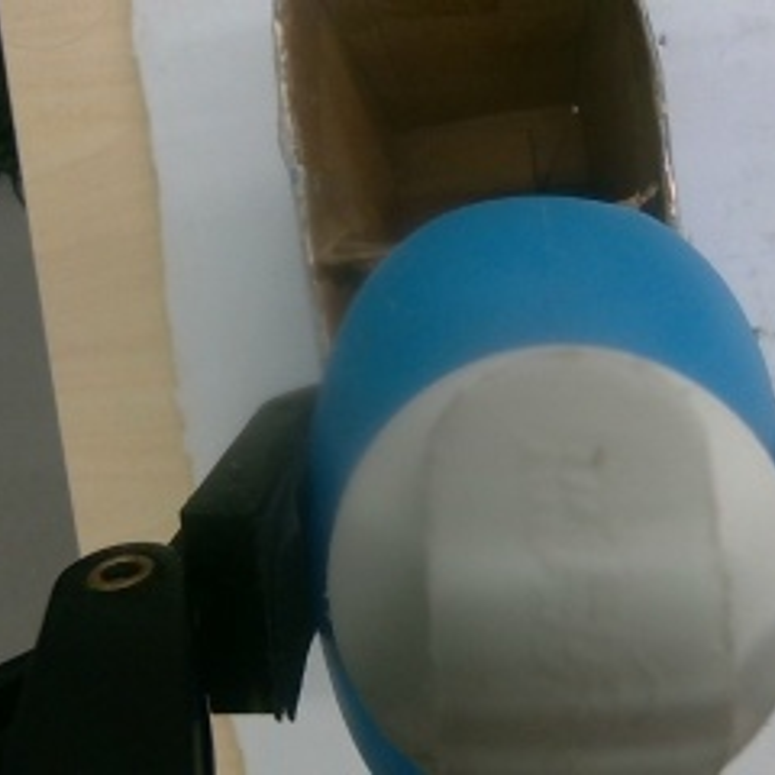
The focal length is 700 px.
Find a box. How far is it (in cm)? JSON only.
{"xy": [466, 111], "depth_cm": 34.7}
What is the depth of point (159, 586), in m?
0.069
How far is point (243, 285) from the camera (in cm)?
38.3
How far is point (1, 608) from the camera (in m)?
1.132
